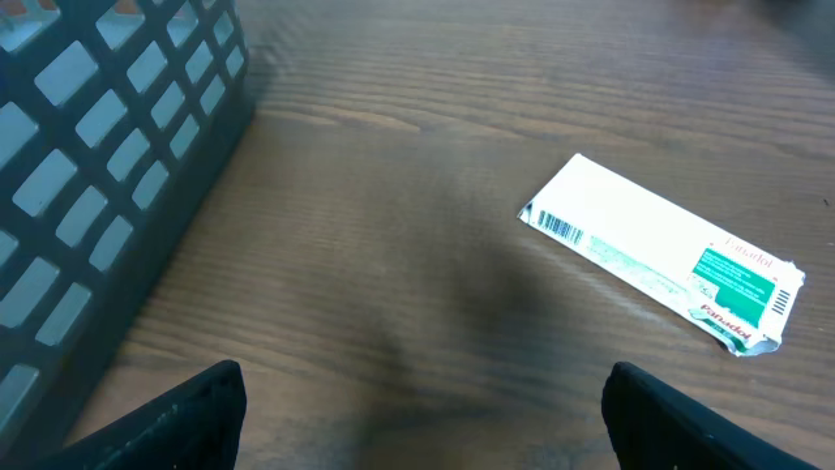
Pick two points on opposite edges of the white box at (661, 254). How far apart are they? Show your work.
True size ≈ 5.0 cm
Edges: (642, 292), (684, 210)
Size in the image = √((684 - 642)² + (292 - 210)²) = 92 px
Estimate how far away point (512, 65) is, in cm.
33.2
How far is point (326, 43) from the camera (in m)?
0.358
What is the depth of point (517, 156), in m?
0.281
